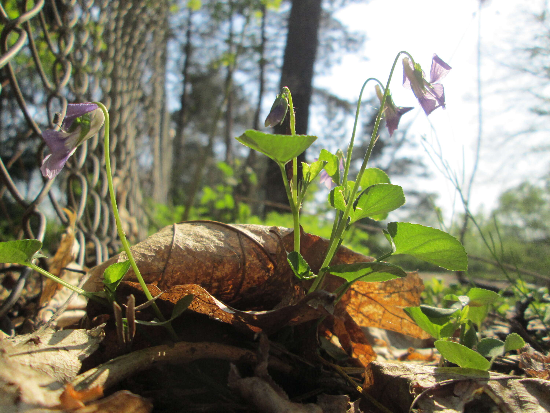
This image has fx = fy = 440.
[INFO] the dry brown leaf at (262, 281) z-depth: 20.6 centimeters
